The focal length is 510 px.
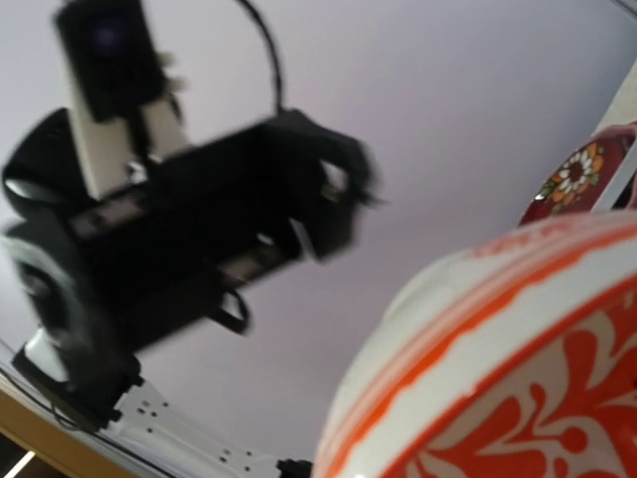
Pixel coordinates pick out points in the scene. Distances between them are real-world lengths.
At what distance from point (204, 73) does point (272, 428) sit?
1.836ft

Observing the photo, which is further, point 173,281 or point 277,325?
point 277,325

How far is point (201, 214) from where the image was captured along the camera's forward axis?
8.48 inches

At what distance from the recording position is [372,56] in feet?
2.220

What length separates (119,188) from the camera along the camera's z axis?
0.210 meters

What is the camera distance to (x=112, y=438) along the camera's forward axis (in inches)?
30.67

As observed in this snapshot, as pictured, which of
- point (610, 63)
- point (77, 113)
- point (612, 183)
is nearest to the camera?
point (77, 113)

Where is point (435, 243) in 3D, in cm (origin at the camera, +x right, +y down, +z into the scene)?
(16.7, 0.6, 72.3)

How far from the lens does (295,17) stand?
0.671m

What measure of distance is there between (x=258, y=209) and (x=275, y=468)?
0.419 m

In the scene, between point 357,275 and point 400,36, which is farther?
point 357,275

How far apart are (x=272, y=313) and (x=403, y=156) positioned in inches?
11.79

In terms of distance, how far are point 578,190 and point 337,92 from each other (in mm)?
353

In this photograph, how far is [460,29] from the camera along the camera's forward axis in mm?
661

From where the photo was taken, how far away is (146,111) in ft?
0.685

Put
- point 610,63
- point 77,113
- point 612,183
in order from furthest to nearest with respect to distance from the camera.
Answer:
point 610,63 > point 612,183 > point 77,113

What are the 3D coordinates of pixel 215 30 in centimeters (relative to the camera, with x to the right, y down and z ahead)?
(-14.3, -29.0, 68.1)

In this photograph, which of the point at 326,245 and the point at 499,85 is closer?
the point at 326,245

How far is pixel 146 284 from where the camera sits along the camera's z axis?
20.2cm

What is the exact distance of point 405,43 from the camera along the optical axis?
26.40 inches

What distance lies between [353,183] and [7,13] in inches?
31.50

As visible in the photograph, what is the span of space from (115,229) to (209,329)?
600 mm

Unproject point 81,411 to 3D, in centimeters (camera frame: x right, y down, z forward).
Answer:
(-24.4, 17.8, 48.6)
